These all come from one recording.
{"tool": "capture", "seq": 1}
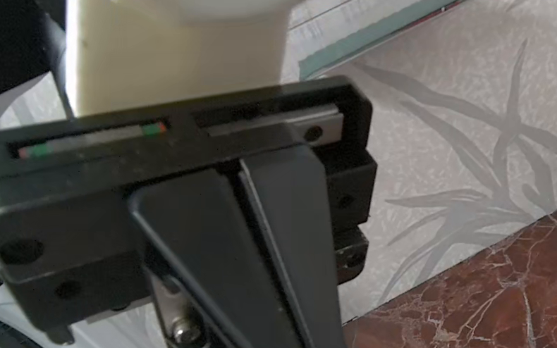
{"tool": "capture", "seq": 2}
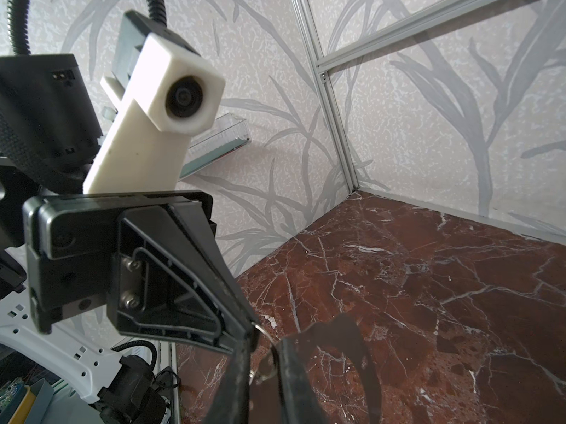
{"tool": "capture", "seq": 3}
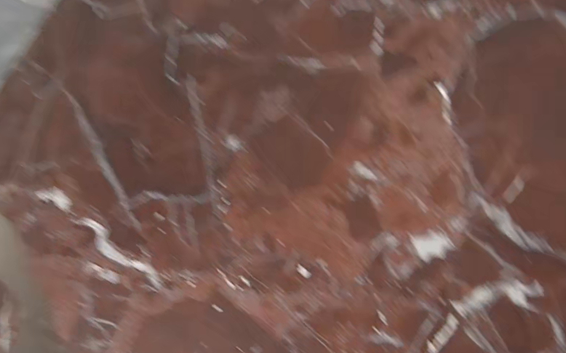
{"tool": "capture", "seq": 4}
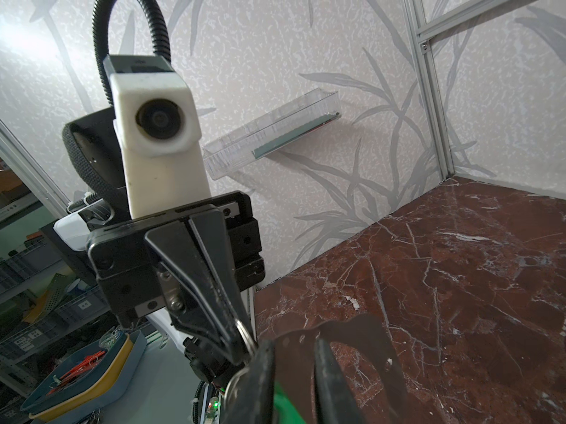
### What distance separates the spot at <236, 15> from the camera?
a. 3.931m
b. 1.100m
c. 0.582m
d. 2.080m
c

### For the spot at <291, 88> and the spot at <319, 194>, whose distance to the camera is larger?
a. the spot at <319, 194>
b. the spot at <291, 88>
a

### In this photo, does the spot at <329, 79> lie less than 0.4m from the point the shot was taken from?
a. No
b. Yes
a

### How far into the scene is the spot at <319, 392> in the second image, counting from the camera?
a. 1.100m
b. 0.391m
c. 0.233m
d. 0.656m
b

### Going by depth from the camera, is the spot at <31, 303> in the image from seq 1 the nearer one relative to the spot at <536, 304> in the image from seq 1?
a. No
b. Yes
b

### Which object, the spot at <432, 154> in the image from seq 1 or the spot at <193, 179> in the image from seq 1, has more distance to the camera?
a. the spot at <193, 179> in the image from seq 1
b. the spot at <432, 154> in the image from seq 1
b

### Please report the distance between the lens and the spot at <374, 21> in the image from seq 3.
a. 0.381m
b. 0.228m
a

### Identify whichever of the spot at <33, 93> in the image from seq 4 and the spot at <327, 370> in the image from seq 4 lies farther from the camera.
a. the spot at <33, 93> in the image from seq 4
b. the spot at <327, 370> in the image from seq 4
a

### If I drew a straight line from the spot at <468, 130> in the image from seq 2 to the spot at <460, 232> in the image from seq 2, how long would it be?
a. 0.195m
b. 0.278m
a

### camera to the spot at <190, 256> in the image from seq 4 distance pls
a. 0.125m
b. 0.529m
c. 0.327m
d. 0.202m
a

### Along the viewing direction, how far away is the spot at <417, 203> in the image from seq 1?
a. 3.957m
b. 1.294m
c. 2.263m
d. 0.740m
d

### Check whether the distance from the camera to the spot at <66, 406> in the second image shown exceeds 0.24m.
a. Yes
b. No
a

